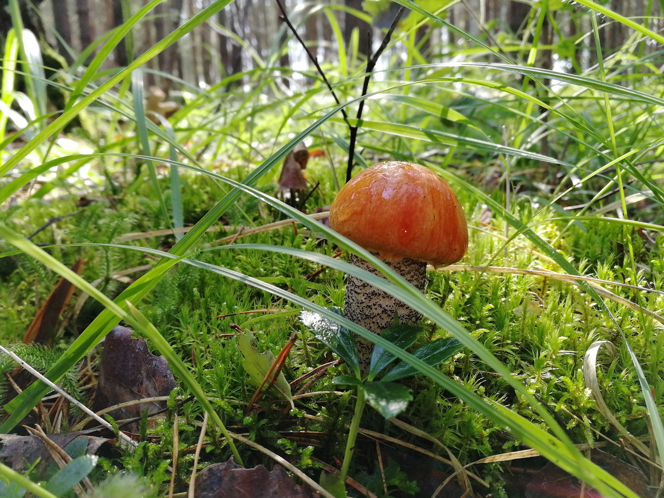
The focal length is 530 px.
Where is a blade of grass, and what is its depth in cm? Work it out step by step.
Pixel: (145, 137)
Opposite edges: (132, 72), (168, 226)
Size in pixels = sqrt((168 - 132)**2 + (226 - 72)**2) = 158 px
Real size ~ 9.3 cm
Distance = focal length * real size / size in pixels = 530 * 9.3 / 158 = 31.2 cm
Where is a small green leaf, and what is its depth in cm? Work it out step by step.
Pixel: (427, 357)
Opposite edges: (382, 379), (458, 341)
Size in pixels = sqrt((458 - 382)**2 + (379 - 341)**2) = 85 px
Real size ~ 3.6 cm
Distance = focal length * real size / size in pixels = 530 * 3.6 / 85 = 22.4 cm
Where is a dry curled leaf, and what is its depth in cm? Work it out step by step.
Pixel: (131, 376)
Opposite edges: (121, 326), (137, 429)
Size in pixels = sqrt((137 - 121)**2 + (429 - 326)**2) = 104 px
Real size ~ 5.4 cm
Distance = focal length * real size / size in pixels = 530 * 5.4 / 104 = 27.5 cm
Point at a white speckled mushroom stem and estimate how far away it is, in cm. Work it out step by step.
Pixel: (380, 302)
Opposite edges: (360, 368), (406, 258)
Size in pixels = sqrt((406 - 360)**2 + (368 - 258)**2) = 119 px
Real size ~ 6.4 cm
Distance = focal length * real size / size in pixels = 530 * 6.4 / 119 = 28.5 cm
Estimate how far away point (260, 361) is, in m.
0.25
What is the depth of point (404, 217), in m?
0.25
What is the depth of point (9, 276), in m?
0.40
